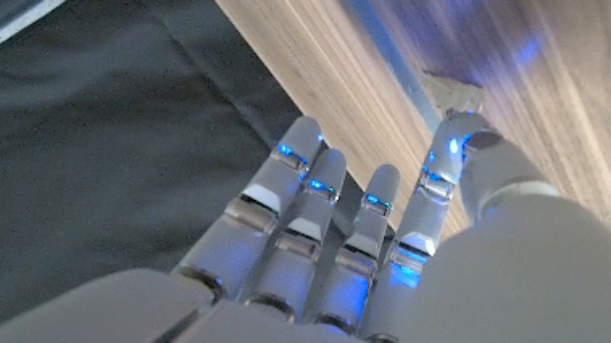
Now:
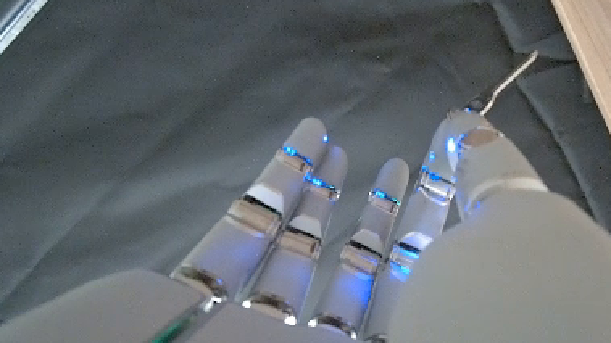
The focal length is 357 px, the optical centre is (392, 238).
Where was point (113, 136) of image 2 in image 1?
out of view
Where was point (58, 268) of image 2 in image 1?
out of view
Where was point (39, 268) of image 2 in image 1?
out of view
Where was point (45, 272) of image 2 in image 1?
out of view
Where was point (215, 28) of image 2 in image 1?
out of view
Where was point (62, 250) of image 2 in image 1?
out of view
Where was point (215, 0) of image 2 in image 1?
out of view
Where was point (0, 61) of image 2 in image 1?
out of view
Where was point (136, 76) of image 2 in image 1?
out of view
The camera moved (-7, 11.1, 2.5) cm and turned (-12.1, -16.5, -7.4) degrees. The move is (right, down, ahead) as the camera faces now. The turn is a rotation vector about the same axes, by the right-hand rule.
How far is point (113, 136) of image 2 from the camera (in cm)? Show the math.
Same point in image 1: out of view, so can't triangulate
Depth ≈ 41.7 cm
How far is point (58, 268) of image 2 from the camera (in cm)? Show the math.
Same point in image 1: out of view, so can't triangulate
Depth ≈ 47.5 cm
